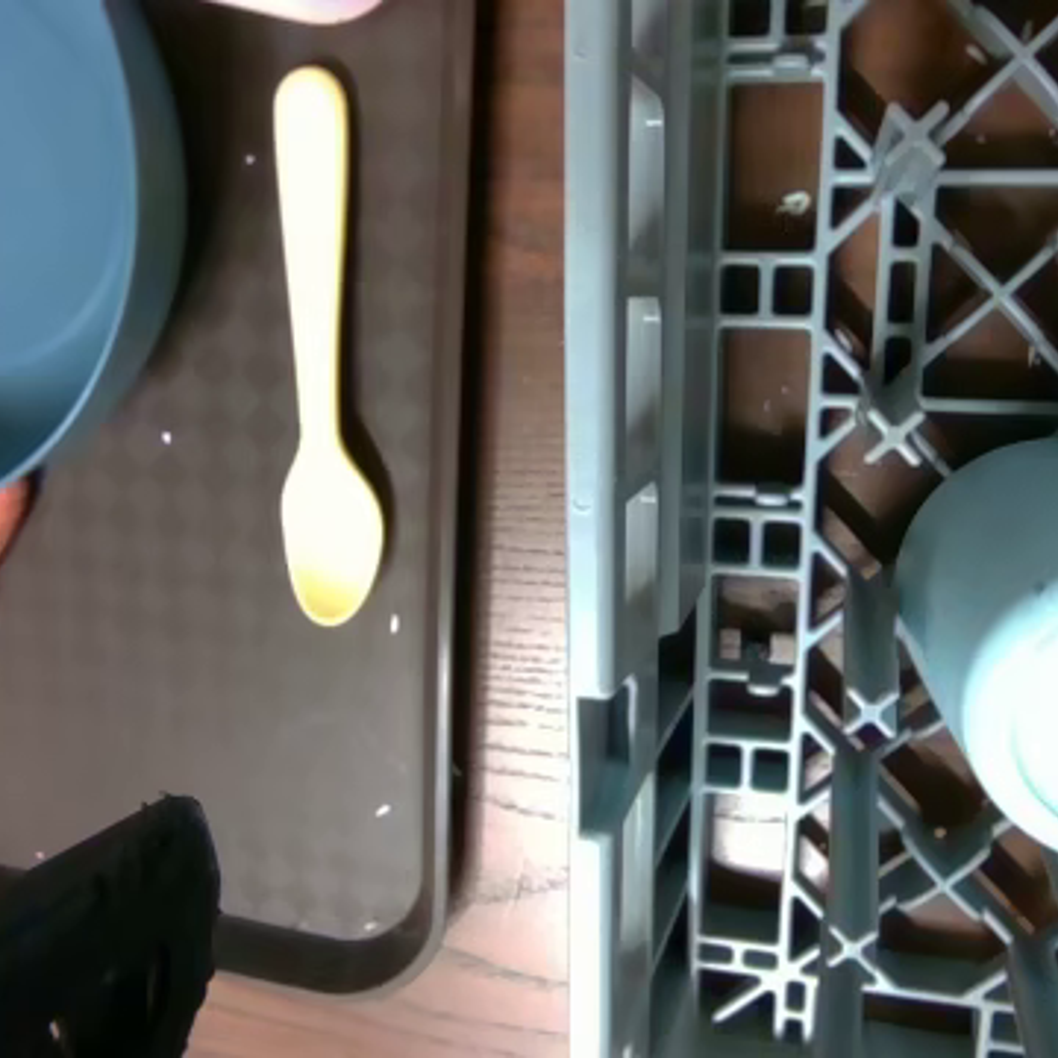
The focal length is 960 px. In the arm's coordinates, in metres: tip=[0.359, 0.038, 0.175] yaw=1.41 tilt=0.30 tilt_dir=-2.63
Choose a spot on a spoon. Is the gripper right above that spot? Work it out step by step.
Spoon: pixel (327, 504)
Spot straight below the gripper: (775, 532)
Offset right in the image ≈ -0.135 m
Offset up in the image ≈ 0.001 m
Image right, in the arm's axes = (cos(yaw), sin(yaw)) = (cos(1.41), sin(1.41)) = (0.160, 0.987)
Image up, in the arm's axes = (-sin(yaw), cos(yaw)) = (-0.987, 0.160)
Move = offset right * image right + offset up * image up = -0.135 * (0.160, 0.987) + 0.001 * (-0.987, 0.160) = (-0.023, -0.133) m
Goal = tip + move = (0.359, 0.038) + (-0.023, -0.133) = (0.336, -0.095) m
Distance to move = sqrt((-0.023)^2 + (-0.133)^2) = 0.135 m
Lined up (within 0.02 m)? 0.135 >= 0.02, so no
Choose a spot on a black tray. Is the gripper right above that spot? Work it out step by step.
Black tray: pixel (145, 680)
Spot straight below the gripper: (775, 532)
Offset right in the image ≈ -0.214 m
Offset up in the image ≈ -0.065 m
Image right, in the arm's axes = (cos(yaw), sin(yaw)) = (cos(1.41), sin(1.41)) = (0.160, 0.987)
Image up, in the arm's axes = (-sin(yaw), cos(yaw)) = (-0.987, 0.160)
Move = offset right * image right + offset up * image up = -0.214 * (0.160, 0.987) + (-0.065) * (-0.987, 0.160) = (0.030, -0.222) m
Goal = tip + move = (0.359, 0.038) + (0.030, -0.222) = (0.389, -0.184) m
Distance to move = sqrt(0.030^2 + (-0.222)^2) = 0.224 m
Lined up (within 0.02 m)? 0.224 >= 0.02, so no
